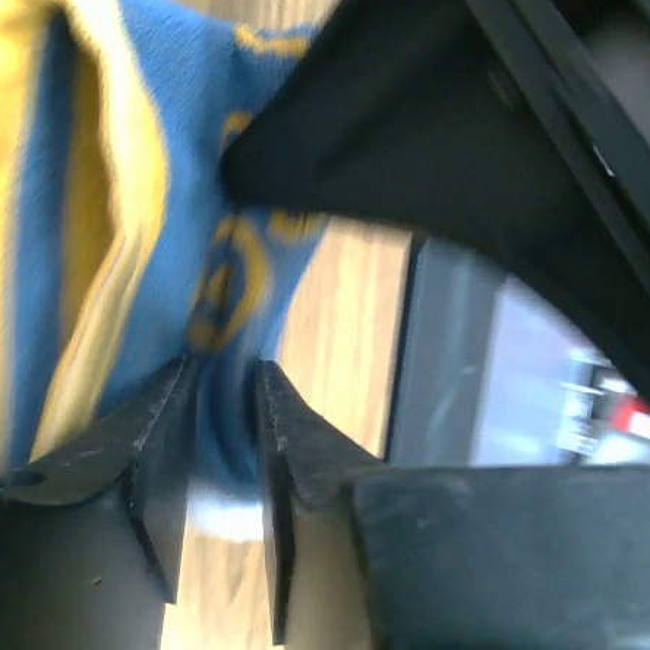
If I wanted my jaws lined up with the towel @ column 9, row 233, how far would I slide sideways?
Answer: left by 4.1 centimeters
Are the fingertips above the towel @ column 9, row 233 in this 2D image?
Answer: no
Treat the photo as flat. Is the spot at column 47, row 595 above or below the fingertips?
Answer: below
